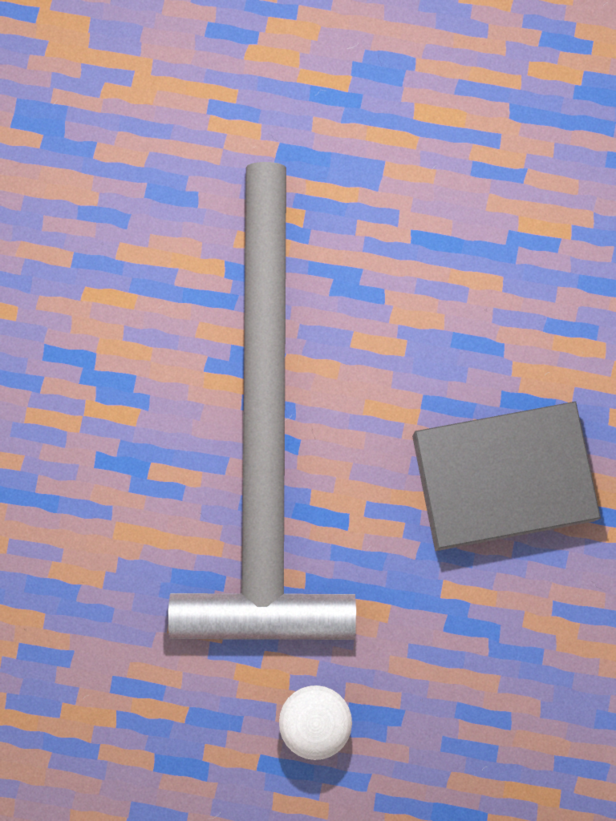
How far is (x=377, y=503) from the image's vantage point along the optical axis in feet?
3.38

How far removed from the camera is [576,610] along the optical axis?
1.02m

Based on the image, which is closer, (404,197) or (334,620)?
(334,620)

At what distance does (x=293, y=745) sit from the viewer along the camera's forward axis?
3.201 ft

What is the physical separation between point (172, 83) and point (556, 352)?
0.964 ft

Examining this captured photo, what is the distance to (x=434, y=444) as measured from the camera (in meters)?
1.01

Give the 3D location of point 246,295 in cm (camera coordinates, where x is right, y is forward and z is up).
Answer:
(-3.7, 102.8, 7.0)

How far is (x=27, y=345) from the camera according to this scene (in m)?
1.04

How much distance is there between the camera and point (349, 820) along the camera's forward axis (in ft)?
3.29

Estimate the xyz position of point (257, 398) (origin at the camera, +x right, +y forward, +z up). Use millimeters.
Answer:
(-31, 1013, 7)

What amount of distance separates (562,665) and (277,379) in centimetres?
24.3

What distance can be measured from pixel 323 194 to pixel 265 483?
189 mm

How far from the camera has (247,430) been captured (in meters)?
1.01

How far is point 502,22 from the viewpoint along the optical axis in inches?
42.21

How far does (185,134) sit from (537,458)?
0.30m
